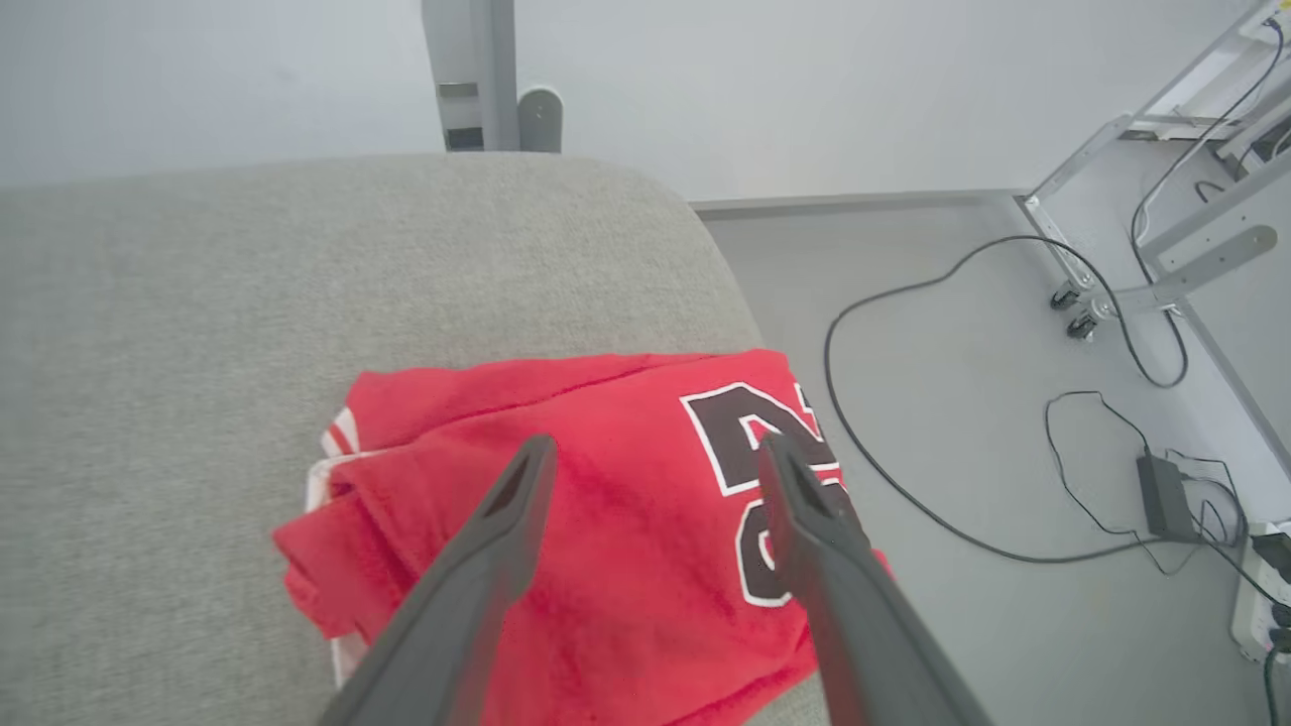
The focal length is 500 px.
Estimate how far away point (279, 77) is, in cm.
36.1
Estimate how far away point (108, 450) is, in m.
0.195
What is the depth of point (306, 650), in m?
0.178
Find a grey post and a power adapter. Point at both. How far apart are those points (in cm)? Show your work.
Grey post: at (499, 81), depth ≈ 46.5 cm
Power adapter: at (1165, 493), depth ≈ 68.5 cm
Offset across the image ≈ 98.6 cm
Depth offset = 68.5 - 46.5 = 22.0 cm
Straight-line distance = √(offset across the image² + depth offset²) = √(98.6² + 22.0²) = 101.0 cm
